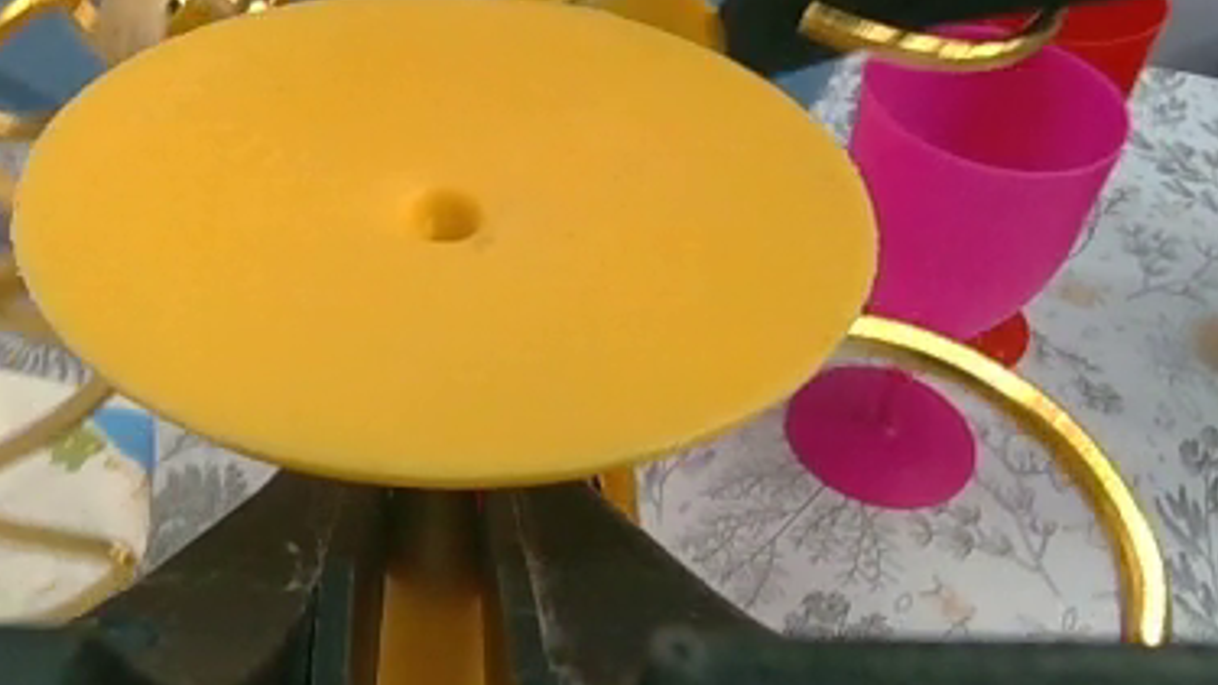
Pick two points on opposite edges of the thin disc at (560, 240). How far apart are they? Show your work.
True size ≈ 6.8 cm
Edges: (14, 240), (872, 240)
Size in the image = 872 - 14 = 858 px
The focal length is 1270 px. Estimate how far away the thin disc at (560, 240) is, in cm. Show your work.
Distance from the camera = focal length · true size / size in the image = 1270 · 6.8 / 858 = 10.1 cm
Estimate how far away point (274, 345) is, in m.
0.090
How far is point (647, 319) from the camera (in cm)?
9.5
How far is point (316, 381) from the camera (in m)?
0.088
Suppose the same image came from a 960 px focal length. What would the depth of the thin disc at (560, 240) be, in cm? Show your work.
Distance from the camera = focal length · true size / size in the image = 960 · 6.8 / 858 = 7.6 cm
